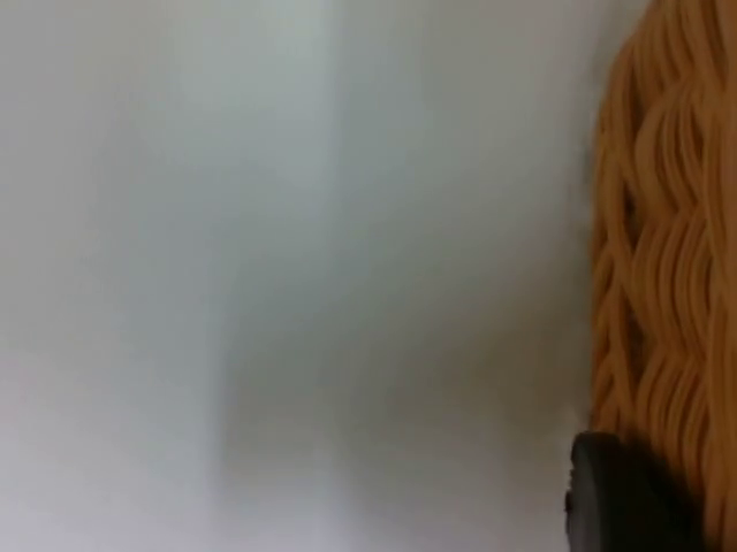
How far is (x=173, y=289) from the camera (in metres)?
0.131

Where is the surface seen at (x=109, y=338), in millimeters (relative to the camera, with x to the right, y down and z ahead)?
(-48, 9, 129)

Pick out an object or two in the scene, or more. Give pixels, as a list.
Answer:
- woven wall (667,265)

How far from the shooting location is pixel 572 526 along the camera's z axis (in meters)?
0.117

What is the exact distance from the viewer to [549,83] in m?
0.149

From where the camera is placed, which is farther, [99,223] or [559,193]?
[559,193]

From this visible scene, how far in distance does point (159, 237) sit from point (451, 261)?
0.058 metres

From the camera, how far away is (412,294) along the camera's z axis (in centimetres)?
14.4

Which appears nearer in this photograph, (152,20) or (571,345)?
(152,20)

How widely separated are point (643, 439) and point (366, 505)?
55 mm

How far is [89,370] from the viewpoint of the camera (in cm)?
12.8

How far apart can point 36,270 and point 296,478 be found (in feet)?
0.202

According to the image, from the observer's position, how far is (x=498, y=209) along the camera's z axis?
14.8 centimetres

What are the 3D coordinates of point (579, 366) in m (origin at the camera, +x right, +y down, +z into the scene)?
(0.044, 0.017, 0.152)

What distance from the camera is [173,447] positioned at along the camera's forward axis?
13.3 centimetres

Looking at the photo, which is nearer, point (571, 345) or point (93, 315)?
point (93, 315)

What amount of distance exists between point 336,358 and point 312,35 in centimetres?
6.3

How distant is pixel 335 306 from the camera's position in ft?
0.459
